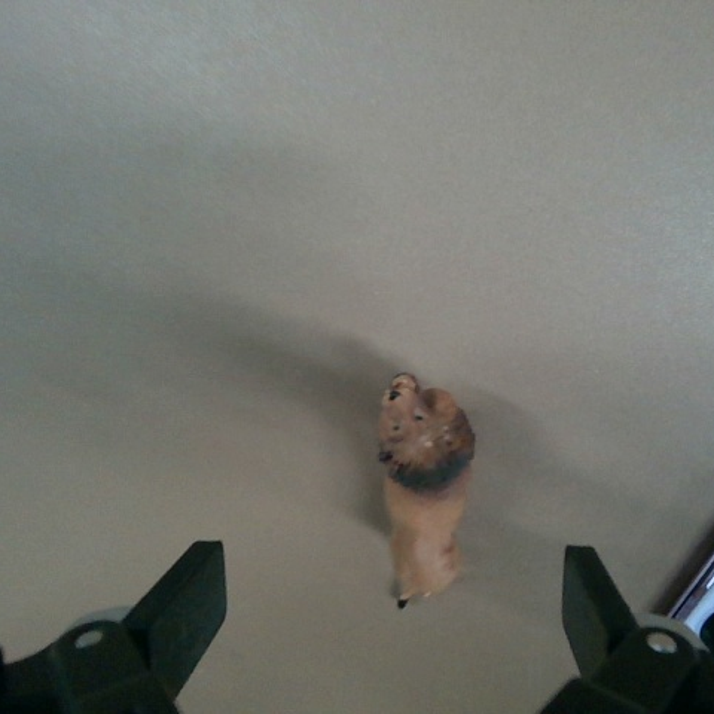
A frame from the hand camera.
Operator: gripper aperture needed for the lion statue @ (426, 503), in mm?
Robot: 29 mm
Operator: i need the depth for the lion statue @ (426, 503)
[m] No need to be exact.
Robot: 0.19 m
